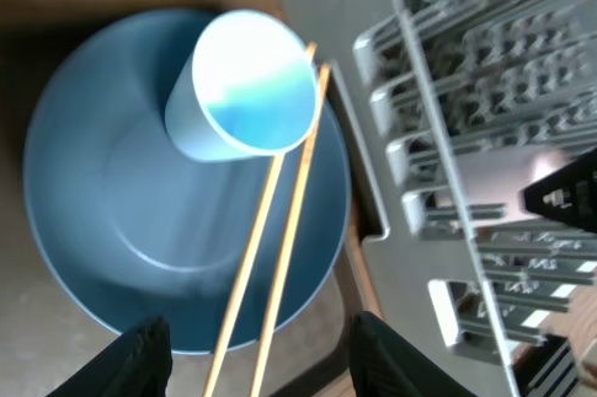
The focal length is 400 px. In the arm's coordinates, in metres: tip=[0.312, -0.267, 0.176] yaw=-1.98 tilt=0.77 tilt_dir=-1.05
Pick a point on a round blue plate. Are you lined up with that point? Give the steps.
Round blue plate: pixel (142, 214)
Spot straight below the gripper: (114, 280)
Offset right in the picture ≈ 0.016 m
Offset up in the picture ≈ 0.041 m
Picture right, in the arm's axes = (cos(yaw), sin(yaw)) = (cos(-1.98), sin(-1.98)) = (-0.398, -0.917)
Picture up, in the arm's axes = (-sin(yaw), cos(yaw)) = (0.917, -0.398)
Move = offset right * picture right + offset up * picture up = 0.016 * (-0.398, -0.917) + 0.041 * (0.917, -0.398) = (0.031, -0.031) m
Target = tip + move = (0.312, -0.267) + (0.031, -0.031) = (0.343, -0.298) m
Distance to move = sqrt(0.031^2 + (-0.031)^2) = 0.044 m
Lined up (within 0.02 m)? 0.044 >= 0.02, so no
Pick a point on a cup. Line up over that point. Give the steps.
Cup: pixel (243, 107)
Spot straight below the gripper: (114, 280)
Offset right in the picture ≈ 0.076 m
Offset up in the picture ≈ 0.116 m
Picture right, in the arm's axes = (cos(yaw), sin(yaw)) = (cos(-1.98), sin(-1.98)) = (-0.398, -0.917)
Picture up, in the arm's axes = (-sin(yaw), cos(yaw)) = (0.917, -0.398)
Move = offset right * picture right + offset up * picture up = 0.076 * (-0.398, -0.917) + 0.116 * (0.917, -0.398) = (0.076, -0.116) m
Target = tip + move = (0.312, -0.267) + (0.076, -0.116) = (0.388, -0.383) m
Distance to move = sqrt(0.076^2 + (-0.116)^2) = 0.139 m
Lined up to begin with (within 0.02 m)? 0.139 >= 0.02, so no
